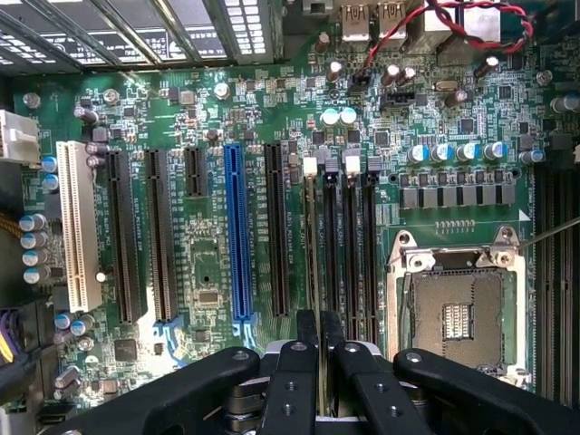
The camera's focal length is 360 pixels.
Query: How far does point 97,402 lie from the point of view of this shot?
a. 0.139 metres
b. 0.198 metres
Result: b. 0.198 metres
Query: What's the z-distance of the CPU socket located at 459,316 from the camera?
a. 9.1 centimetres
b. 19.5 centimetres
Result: b. 19.5 centimetres
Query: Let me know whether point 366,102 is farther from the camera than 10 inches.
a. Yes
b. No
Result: b. No
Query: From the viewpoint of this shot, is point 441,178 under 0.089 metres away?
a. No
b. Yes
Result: a. No
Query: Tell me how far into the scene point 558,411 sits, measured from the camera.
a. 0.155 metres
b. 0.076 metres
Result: b. 0.076 metres
